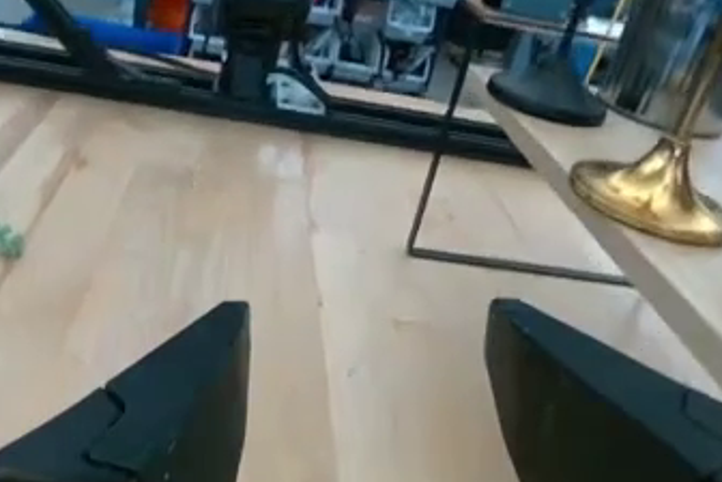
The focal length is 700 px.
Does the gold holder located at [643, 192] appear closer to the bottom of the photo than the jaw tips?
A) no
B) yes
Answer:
A
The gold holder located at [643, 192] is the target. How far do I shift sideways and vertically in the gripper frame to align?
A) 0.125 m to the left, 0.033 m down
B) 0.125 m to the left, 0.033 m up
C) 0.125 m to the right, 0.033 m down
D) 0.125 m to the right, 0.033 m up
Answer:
C
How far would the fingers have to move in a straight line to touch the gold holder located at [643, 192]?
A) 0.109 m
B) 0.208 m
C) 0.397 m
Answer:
B
